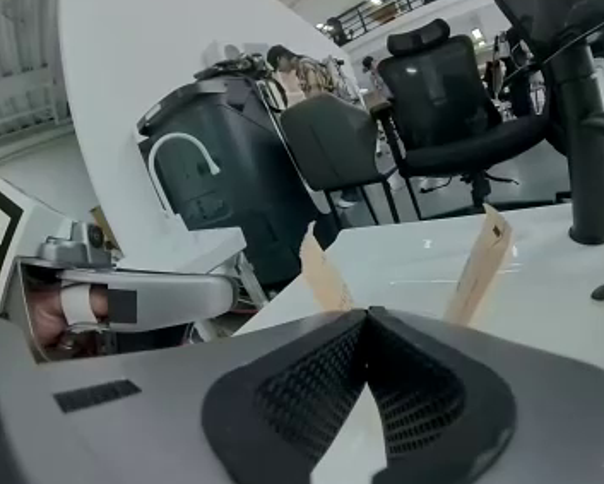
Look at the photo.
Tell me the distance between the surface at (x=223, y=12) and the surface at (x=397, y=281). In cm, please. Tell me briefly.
About 314.5 centimeters, straight-line.
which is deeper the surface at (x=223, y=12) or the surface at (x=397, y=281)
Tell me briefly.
The surface at (x=223, y=12) is the more distant one.
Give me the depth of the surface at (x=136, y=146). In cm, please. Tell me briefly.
About 113.1 centimeters.
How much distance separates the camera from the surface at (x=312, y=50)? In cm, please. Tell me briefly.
Roughly 308.7 centimeters from the viewpoint.
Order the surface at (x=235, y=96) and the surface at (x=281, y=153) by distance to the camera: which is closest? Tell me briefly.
The nearer one is the surface at (x=235, y=96).
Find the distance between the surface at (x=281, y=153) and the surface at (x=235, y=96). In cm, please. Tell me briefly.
It's about 32.0 centimeters.
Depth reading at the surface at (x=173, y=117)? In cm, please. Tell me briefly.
Close to 100.5 centimeters.
